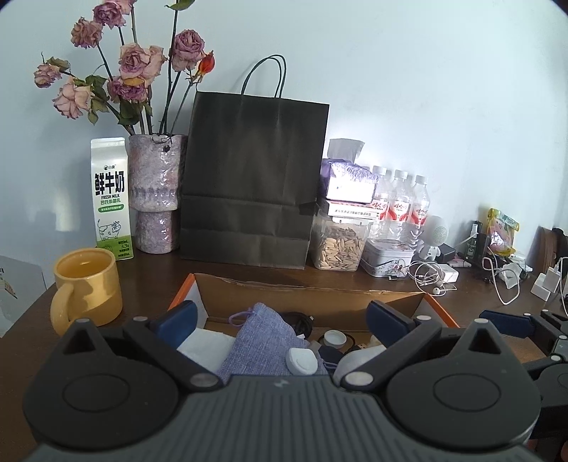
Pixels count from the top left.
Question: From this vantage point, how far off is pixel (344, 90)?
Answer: It's about 53.1 cm away.

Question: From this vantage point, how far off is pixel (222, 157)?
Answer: It's about 46.4 cm away.

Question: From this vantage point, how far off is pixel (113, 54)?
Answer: It's about 42.7 cm away.

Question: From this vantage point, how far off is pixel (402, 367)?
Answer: It's about 6.4 cm away.

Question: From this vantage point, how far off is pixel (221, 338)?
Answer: It's about 20.8 cm away.

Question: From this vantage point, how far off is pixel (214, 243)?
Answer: It's about 50.7 cm away.

